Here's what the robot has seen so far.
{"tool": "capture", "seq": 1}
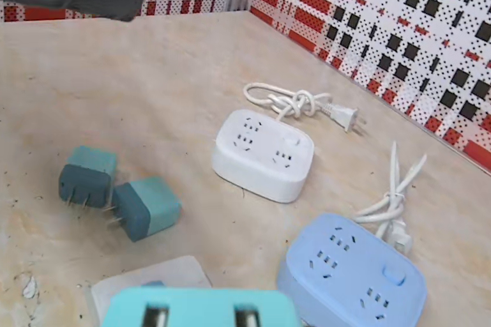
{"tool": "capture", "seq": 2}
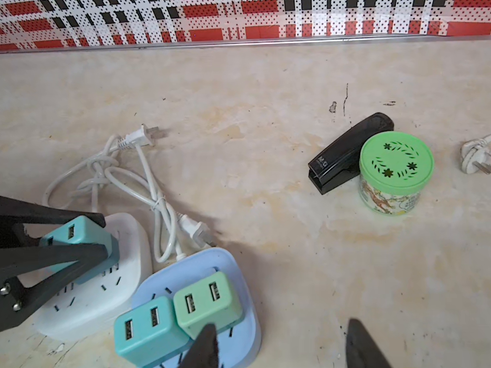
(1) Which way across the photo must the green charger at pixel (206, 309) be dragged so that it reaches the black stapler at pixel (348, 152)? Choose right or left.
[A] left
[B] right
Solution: B
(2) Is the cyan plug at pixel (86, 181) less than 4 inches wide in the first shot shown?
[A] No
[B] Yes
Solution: B
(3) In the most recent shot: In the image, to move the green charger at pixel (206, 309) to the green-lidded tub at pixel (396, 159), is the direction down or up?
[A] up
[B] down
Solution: A
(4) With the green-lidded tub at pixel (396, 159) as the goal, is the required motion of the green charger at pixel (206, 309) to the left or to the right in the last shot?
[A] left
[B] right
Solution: B
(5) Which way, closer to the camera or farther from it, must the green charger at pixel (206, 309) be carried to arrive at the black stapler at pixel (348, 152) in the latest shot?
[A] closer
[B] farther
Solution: B
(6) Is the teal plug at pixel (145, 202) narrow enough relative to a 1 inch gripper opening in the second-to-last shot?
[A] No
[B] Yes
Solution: A
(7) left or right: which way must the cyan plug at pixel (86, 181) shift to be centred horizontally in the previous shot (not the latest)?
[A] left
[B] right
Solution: B
